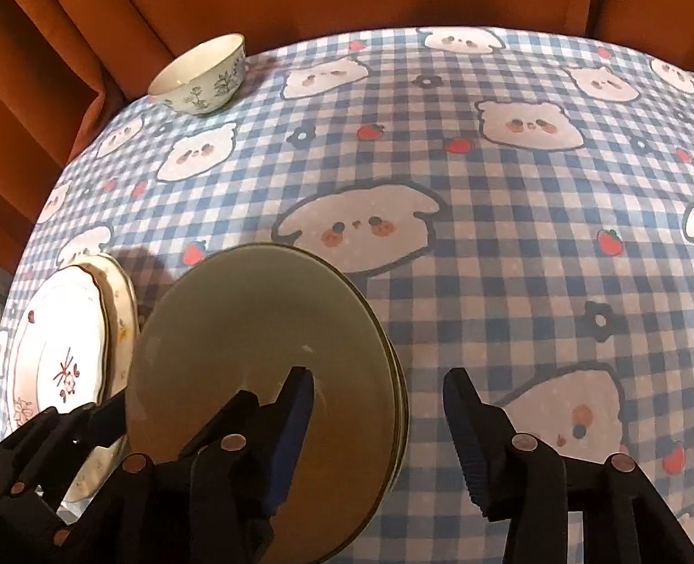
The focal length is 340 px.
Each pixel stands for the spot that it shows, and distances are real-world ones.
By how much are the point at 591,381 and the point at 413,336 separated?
0.116 m

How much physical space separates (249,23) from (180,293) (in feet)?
1.415

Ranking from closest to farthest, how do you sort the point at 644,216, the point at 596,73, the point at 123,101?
the point at 644,216
the point at 596,73
the point at 123,101

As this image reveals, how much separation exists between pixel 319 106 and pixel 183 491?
340mm

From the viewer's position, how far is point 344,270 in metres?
0.228

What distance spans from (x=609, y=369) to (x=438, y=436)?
0.381ft

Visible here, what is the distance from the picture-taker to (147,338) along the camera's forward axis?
0.456ft

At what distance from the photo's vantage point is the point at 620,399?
0.151m

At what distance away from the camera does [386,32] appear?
0.360 meters

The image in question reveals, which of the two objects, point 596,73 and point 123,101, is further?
point 123,101

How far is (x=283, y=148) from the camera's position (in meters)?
0.297

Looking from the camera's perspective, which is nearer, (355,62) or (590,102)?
(590,102)

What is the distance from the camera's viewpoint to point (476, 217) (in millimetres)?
225

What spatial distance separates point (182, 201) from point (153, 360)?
206mm

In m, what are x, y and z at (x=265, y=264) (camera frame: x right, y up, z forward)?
(-0.033, 0.007, 0.137)

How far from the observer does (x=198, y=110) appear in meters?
0.329

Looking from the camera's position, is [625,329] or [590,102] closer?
[625,329]

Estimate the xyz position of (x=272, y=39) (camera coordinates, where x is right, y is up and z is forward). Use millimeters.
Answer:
(-115, 346, 393)

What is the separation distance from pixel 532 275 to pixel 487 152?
4.48 inches

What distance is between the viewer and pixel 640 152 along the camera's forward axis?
221 millimetres

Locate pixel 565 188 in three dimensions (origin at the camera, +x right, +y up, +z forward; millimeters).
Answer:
(168, 75, 220)

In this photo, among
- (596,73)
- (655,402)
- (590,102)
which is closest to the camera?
(655,402)

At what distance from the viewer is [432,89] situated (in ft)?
0.979
